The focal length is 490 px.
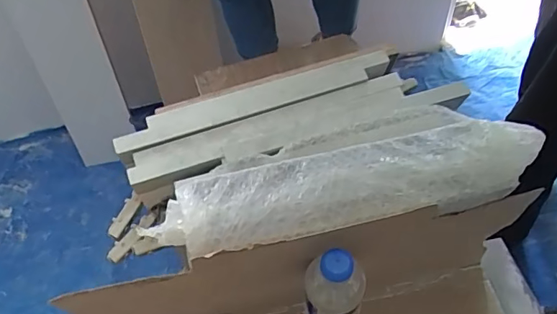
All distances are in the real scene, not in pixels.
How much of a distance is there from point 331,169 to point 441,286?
0.298 m

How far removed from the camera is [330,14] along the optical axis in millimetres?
1235

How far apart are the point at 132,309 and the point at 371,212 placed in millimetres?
270

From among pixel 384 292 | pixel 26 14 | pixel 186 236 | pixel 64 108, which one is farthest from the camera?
pixel 64 108

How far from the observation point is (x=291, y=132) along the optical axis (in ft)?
1.842

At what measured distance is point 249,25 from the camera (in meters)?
1.117

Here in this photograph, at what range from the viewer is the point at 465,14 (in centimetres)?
172.3

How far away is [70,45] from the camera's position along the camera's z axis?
1.357 metres

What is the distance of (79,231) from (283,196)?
108.0 centimetres

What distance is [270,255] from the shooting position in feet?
1.539

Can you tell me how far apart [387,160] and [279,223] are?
130mm

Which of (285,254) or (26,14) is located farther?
(26,14)

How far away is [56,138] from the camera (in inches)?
61.91

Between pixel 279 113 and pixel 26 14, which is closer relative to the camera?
pixel 279 113

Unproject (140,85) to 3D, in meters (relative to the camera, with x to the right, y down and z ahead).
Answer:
(-0.401, -0.209, 1.433)

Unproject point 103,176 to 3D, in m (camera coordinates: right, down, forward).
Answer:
(-0.528, 0.060, 1.489)

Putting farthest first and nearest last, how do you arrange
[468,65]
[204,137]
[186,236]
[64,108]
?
[468,65], [64,108], [204,137], [186,236]

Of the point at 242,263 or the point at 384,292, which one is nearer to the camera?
the point at 242,263

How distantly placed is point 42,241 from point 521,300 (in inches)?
47.70

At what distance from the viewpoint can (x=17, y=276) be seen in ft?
4.274

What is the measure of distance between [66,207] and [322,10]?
0.919 metres

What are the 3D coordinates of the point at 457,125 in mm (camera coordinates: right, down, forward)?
(194, -34, 534)

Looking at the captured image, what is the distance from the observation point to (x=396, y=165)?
1.625 feet
